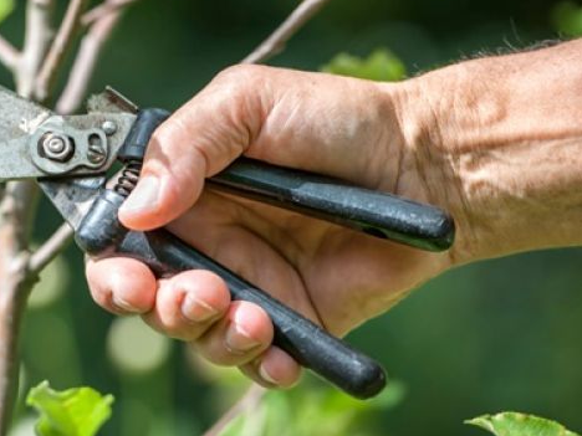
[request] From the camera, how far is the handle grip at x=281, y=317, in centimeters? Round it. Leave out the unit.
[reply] 73
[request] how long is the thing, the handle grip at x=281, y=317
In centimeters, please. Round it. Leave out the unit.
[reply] 10
